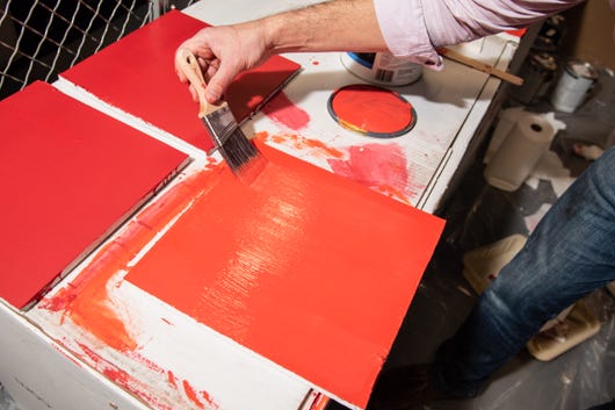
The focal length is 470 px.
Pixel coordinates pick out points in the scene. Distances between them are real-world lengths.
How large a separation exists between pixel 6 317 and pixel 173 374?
23 centimetres

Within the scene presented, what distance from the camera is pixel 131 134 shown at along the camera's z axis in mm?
755

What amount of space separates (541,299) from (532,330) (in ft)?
0.35

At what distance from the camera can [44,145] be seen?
70cm

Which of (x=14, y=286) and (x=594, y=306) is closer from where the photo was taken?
(x=14, y=286)

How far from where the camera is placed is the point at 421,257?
67 cm

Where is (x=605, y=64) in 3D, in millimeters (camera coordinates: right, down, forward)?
(1532, -723, 2459)

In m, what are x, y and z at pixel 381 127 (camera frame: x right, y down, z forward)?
(0.14, -0.14, 0.87)

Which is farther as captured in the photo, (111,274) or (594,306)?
(594,306)

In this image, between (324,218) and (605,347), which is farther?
(605,347)

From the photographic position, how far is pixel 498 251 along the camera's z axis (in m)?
1.56

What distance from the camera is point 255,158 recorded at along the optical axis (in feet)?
2.43

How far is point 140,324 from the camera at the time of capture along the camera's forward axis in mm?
573

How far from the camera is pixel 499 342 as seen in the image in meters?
1.04

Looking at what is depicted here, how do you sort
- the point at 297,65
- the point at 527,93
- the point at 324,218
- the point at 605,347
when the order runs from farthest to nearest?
the point at 527,93 > the point at 605,347 > the point at 297,65 > the point at 324,218

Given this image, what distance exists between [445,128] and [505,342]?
0.50 m

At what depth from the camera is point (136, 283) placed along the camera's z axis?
23.0 inches

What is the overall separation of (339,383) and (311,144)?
0.43m

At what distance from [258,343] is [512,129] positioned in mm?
1584

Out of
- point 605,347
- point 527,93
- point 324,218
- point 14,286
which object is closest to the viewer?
point 14,286

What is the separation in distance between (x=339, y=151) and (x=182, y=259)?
35 cm

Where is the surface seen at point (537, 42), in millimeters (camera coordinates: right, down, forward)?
(1049, -740, 2170)

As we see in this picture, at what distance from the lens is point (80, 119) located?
0.76 meters
